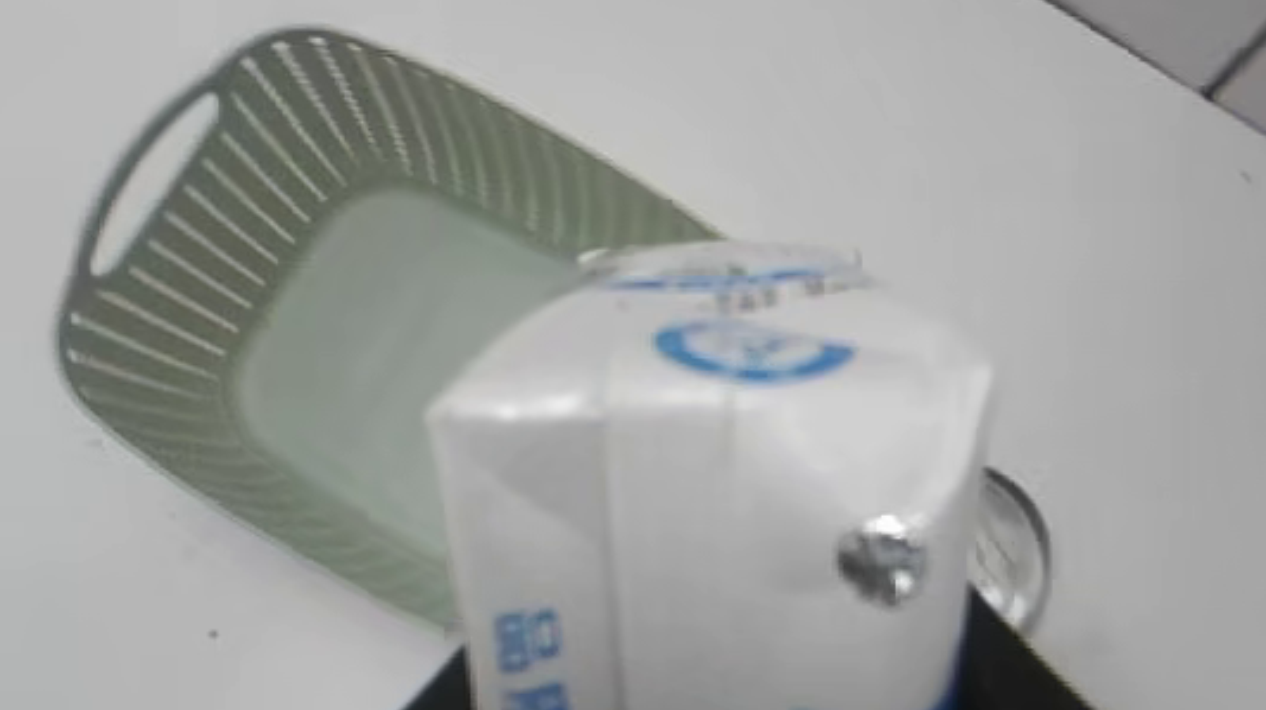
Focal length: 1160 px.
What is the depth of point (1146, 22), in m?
0.479
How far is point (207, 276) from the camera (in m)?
0.429
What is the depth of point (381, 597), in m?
0.426
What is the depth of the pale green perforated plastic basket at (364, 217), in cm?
41.5
